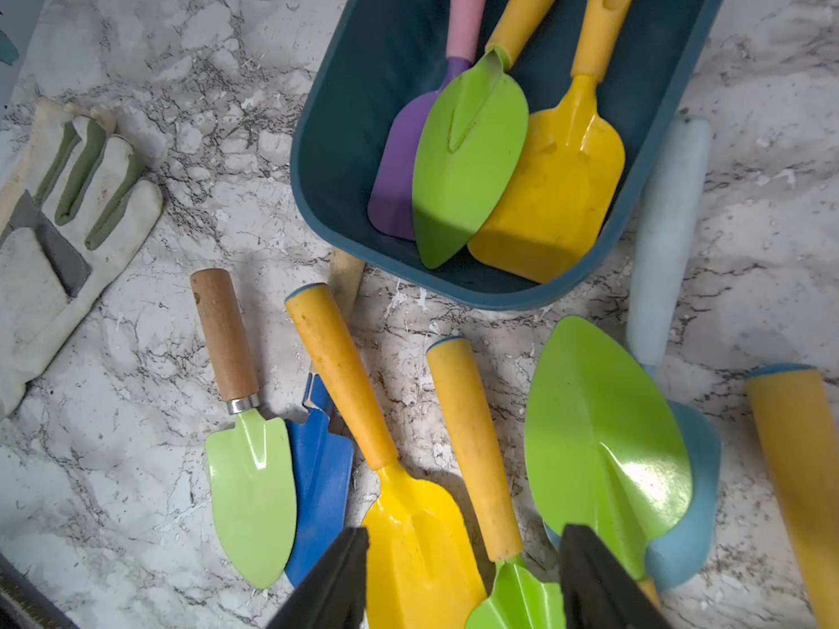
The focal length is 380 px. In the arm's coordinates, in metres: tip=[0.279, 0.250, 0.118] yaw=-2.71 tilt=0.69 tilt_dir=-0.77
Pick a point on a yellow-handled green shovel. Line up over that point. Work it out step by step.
Yellow-handled green shovel: at (472, 447)
Going straight down, the gripper lands at: (517, 477)
Error right in the image ≈ -0.017 m
Error up in the image ≈ 0.016 m
Image right, in the arm's axes = (cos(yaw), sin(yaw)) = (cos(-2.71), sin(-2.71)) = (-0.908, -0.418)
Image up, in the arm's axes = (-sin(yaw), cos(yaw)) = (0.418, -0.908)
Move = error right × image right + error up × image up = -0.017 × (-0.908, -0.418) + 0.016 × (0.418, -0.908) = (0.022, -0.007) m
Target = tip + move = (0.279, 0.250) + (0.022, -0.007) = (0.301, 0.243) m
Distance to move = √(0.022² + (-0.007)²) = 0.023 m
Lined up before the move (within 0.02 m)? 0.023 ≥ 0.02, so no
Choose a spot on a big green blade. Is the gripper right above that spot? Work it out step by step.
Big green blade: at (608, 433)
Going straight down, the gripper lands at: (517, 477)
Error right in the image ≈ 0.045 m
Error up in the image ≈ 0.023 m
Image right, in the arm's axes = (cos(yaw), sin(yaw)) = (cos(-2.71), sin(-2.71)) = (-0.908, -0.418)
Image up, in the arm's axes = (-sin(yaw), cos(yaw)) = (0.418, -0.908)
Move = error right × image right + error up × image up = 0.045 × (-0.908, -0.418) + 0.023 × (0.418, -0.908) = (-0.031, -0.040) m
Target = tip + move = (0.279, 0.250) + (-0.031, -0.040) = (0.248, 0.210) m
Distance to move = √((-0.031)² + (-0.040)²) = 0.051 m
Lined up (within 0.02 m)? 0.051 ≥ 0.02, so no
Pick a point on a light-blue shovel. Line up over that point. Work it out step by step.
Light-blue shovel: at (667, 235)
Going straight down, the gripper lands at: (517, 477)
Error right in the image ≈ 0.073 m
Error up in the image ≈ 0.103 m
Image right, in the arm's axes = (cos(yaw), sin(yaw)) = (cos(-2.71), sin(-2.71)) = (-0.908, -0.418)
Image up, in the arm's axes = (-sin(yaw), cos(yaw)) = (0.418, -0.908)
Move = error right × image right + error up × image up = 0.073 × (-0.908, -0.418) + 0.103 × (0.418, -0.908) = (-0.023, -0.124) m
Target = tip + move = (0.279, 0.250) + (-0.023, -0.124) = (0.256, 0.126) m
Distance to move = √((-0.023)² + (-0.124)²) = 0.126 m
Lined up before the move (within 0.02 m)? 0.126 ≥ 0.02, so no
